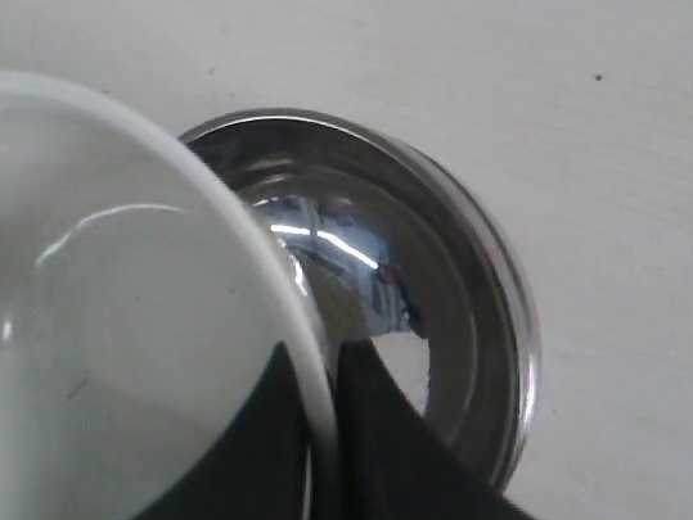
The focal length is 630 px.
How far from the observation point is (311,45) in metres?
0.273

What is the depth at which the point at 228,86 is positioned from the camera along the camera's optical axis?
29.0cm

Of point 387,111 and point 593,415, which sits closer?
point 593,415

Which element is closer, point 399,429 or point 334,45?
point 399,429

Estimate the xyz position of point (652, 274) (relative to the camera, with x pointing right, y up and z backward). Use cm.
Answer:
(10.3, -0.4, -21.9)

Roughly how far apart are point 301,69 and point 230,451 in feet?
0.729

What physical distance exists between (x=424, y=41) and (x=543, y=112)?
0.056 meters

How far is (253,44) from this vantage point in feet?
0.935

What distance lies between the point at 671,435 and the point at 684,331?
0.112ft

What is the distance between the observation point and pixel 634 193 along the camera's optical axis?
8.72 inches

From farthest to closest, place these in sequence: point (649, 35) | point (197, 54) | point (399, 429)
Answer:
point (197, 54), point (649, 35), point (399, 429)

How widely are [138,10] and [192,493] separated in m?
0.298

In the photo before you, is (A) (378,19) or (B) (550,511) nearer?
(B) (550,511)

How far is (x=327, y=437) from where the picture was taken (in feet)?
0.330

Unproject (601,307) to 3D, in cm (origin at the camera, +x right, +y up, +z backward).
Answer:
(8.8, -1.6, -22.5)

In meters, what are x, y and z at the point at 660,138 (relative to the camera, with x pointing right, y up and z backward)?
(0.107, 0.042, -0.219)

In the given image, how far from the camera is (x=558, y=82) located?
23.2 cm

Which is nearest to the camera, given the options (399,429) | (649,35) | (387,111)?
(399,429)

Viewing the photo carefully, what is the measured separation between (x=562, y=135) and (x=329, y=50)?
0.104 m

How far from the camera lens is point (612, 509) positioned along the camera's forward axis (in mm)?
223

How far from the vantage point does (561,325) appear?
0.230 meters

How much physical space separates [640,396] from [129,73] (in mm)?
267

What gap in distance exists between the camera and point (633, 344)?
0.221 metres
